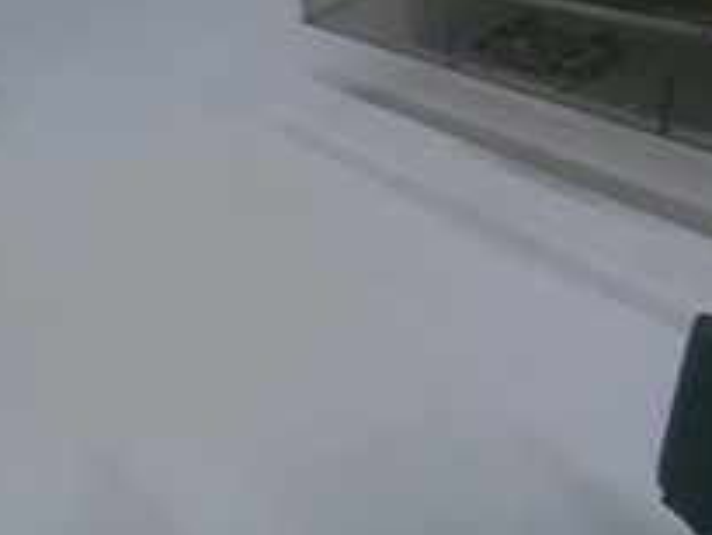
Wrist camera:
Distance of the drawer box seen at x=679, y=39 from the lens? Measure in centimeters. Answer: About 19.6 centimeters
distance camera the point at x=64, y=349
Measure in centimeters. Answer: About 20.8 centimeters
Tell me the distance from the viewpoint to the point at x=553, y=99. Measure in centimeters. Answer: About 22.9 centimeters
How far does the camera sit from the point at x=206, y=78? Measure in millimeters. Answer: About 355 millimeters
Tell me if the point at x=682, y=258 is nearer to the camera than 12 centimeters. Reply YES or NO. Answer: NO
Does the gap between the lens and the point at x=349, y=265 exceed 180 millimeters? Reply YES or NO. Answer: YES
